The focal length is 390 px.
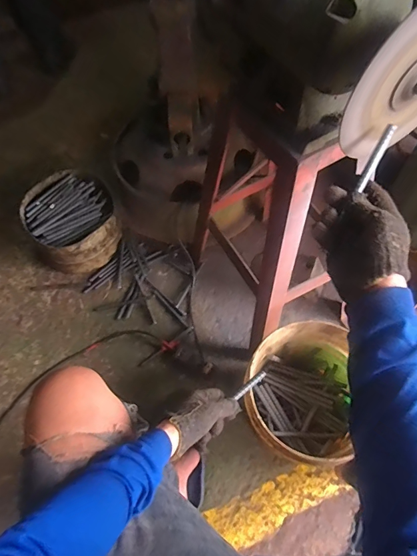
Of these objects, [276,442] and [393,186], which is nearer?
[276,442]

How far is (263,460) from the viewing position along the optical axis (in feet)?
3.30

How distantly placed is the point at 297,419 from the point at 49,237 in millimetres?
883

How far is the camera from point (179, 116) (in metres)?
1.01

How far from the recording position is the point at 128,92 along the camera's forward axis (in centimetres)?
165.9

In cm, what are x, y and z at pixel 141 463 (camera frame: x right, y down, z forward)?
(-8.9, 24.8, 51.8)

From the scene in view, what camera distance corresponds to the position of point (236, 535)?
3.135ft

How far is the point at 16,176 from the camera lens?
5.320 feet

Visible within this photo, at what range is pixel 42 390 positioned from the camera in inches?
23.33

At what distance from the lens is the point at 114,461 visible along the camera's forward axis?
512mm

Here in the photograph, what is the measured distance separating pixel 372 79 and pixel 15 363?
1.14m

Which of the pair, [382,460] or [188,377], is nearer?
[382,460]

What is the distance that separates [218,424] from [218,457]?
44.1cm

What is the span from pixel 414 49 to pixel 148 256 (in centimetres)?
98.6

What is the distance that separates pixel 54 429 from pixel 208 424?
0.733 ft

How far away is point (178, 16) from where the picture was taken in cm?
103.8

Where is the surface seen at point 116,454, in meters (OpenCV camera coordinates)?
(-0.123, 0.235, 0.518)

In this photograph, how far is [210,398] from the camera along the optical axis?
25.50 inches

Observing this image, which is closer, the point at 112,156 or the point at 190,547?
the point at 190,547

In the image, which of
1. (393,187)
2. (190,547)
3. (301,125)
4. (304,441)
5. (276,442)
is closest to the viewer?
(190,547)

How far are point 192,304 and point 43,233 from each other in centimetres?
50.9

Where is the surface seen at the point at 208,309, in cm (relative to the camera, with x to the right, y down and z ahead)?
(-0.1, 9.9, 121.1)

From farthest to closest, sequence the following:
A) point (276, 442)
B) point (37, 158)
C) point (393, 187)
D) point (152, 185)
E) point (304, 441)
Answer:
1. point (37, 158)
2. point (152, 185)
3. point (393, 187)
4. point (304, 441)
5. point (276, 442)
